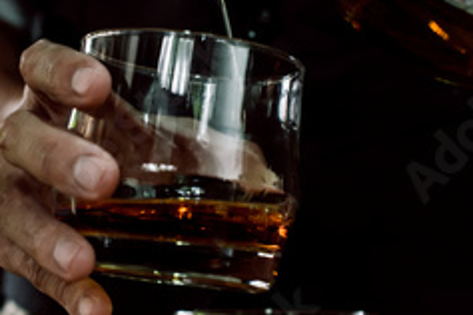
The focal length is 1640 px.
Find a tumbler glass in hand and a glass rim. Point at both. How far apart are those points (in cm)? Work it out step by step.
Tumbler glass in hand: pixel (192, 158), depth ≈ 61.2 cm
Glass rim: pixel (204, 36), depth ≈ 61.0 cm
Gap across the image ≈ 4.5 cm
Depth gap = 61.2 − 61.0 = 0.2 cm
Total distance = √(gap across the image² + depth gap²) = √(4.5² + 0.2²) = 4.5 cm
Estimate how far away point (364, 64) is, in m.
0.931
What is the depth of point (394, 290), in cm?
92.7
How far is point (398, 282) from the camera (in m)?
0.930
